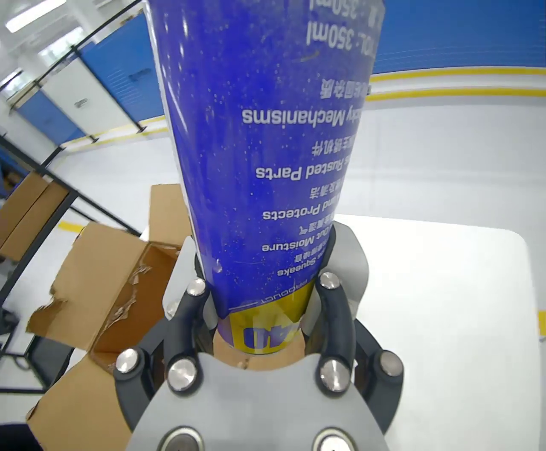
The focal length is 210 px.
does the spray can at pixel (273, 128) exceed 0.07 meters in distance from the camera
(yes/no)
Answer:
no
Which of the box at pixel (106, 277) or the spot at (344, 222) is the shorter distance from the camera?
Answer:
the box at pixel (106, 277)
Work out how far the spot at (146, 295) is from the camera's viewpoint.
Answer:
0.416 meters
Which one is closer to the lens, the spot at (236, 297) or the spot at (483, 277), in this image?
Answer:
the spot at (236, 297)
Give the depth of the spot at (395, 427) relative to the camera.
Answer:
0.291 meters
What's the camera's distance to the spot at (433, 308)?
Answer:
0.351 meters
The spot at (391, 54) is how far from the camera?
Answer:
1.503 meters
